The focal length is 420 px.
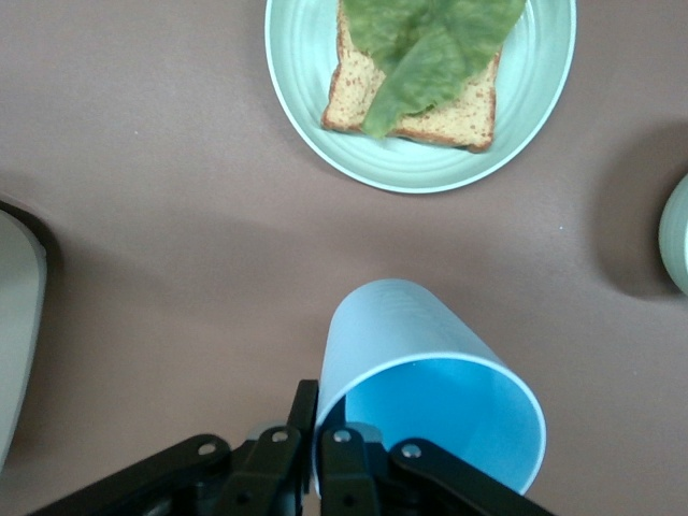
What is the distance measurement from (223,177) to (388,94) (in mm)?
133

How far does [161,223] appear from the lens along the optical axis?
310 millimetres

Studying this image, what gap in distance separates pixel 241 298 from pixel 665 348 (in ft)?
1.122

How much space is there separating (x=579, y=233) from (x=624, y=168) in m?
0.056

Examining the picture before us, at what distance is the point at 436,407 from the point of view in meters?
0.191

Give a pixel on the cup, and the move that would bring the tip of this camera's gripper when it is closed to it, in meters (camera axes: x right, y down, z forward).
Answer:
[425, 371], offset (0.049, -0.007, 0.046)

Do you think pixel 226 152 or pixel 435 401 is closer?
pixel 435 401

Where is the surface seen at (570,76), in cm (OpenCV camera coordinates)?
(15.8, -13.2, 29.4)

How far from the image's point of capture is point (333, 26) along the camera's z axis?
0.283 meters

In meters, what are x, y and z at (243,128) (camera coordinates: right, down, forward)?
(-0.075, -0.096, 0.298)

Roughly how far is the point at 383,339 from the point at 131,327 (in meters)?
0.262

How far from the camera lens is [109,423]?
340mm

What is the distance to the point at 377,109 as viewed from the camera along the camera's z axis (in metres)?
0.262

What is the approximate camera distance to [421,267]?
1.045 feet

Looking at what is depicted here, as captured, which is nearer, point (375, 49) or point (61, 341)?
point (375, 49)

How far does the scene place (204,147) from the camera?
300 millimetres

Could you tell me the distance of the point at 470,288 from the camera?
0.322 meters

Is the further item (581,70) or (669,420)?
(669,420)
